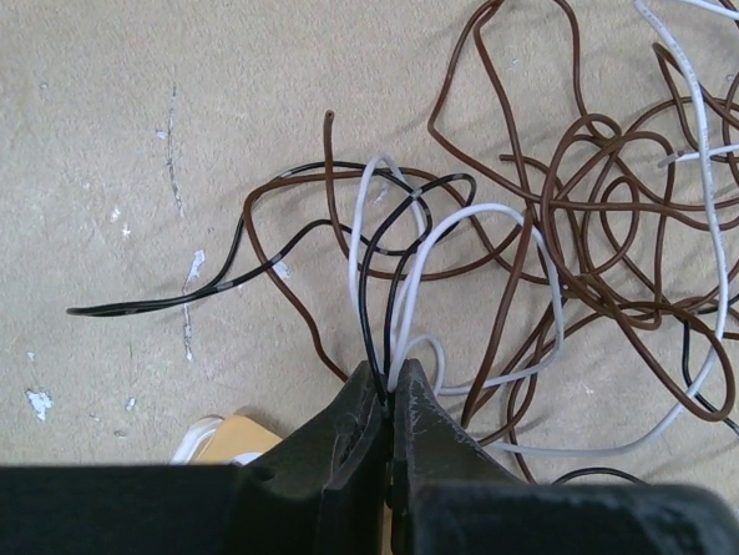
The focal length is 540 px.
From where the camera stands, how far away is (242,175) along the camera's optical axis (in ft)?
0.501

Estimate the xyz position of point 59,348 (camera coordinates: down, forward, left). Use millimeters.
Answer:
(19, 150, 82)

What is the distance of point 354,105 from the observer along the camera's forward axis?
15.4 cm

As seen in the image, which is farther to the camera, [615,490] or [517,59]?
[517,59]

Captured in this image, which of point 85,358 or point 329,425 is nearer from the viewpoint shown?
point 329,425

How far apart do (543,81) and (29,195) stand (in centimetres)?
14.7

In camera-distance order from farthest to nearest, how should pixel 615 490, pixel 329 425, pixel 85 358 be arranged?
pixel 85 358 > pixel 329 425 > pixel 615 490

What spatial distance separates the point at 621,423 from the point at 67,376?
158mm

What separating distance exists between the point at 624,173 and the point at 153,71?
0.139m

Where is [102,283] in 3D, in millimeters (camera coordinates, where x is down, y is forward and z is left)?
(2, 151, 71)

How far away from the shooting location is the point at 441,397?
0.154 meters

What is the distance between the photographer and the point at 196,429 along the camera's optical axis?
0.493 feet

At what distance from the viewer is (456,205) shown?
0.155 m

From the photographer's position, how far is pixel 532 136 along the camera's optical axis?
157 millimetres

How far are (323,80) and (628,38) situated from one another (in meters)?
0.095

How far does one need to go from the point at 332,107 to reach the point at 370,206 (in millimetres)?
30

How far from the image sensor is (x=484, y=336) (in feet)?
0.509

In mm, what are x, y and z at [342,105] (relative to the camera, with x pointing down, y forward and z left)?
(-49, 154, 7)

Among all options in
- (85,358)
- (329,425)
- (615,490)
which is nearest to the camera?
(615,490)

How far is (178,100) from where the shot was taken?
0.152 meters

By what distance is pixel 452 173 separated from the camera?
6.05 inches

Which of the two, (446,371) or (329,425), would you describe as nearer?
(329,425)

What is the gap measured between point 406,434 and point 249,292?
7.7 centimetres
